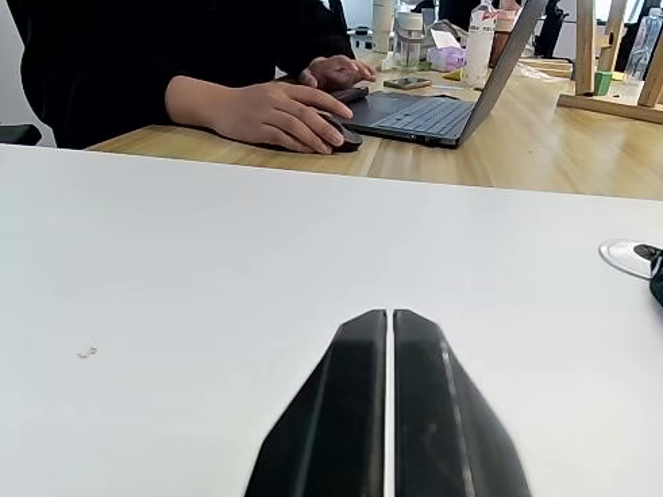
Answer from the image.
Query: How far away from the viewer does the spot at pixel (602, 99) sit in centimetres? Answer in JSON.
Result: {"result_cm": 71.8}
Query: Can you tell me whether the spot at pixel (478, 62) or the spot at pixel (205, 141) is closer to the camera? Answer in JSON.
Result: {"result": "spot at pixel (205, 141)"}
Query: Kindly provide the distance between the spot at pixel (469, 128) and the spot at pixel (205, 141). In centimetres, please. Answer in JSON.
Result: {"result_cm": 32.5}
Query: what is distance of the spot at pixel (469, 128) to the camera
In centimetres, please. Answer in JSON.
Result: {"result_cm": 52.9}
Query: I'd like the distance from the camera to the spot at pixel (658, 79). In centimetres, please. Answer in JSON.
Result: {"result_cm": 64.5}
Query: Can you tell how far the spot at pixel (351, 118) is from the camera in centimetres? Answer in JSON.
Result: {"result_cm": 56.7}
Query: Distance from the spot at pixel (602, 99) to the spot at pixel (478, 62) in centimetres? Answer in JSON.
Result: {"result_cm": 24.2}
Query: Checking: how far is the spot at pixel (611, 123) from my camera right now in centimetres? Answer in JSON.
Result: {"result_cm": 64.4}
